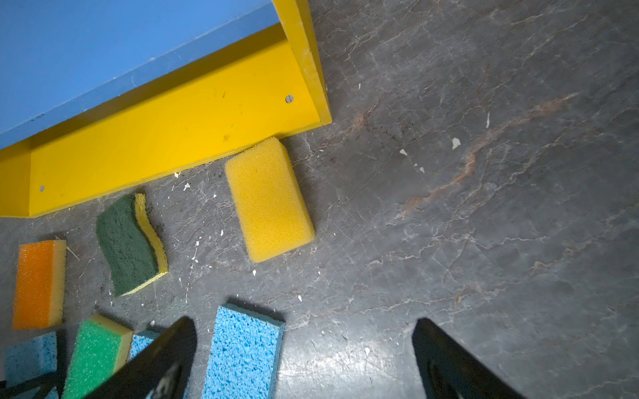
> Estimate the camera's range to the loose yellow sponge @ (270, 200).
0.235 metres
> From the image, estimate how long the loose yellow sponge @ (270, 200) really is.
0.112 metres
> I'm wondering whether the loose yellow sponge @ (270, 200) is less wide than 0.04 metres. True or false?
false
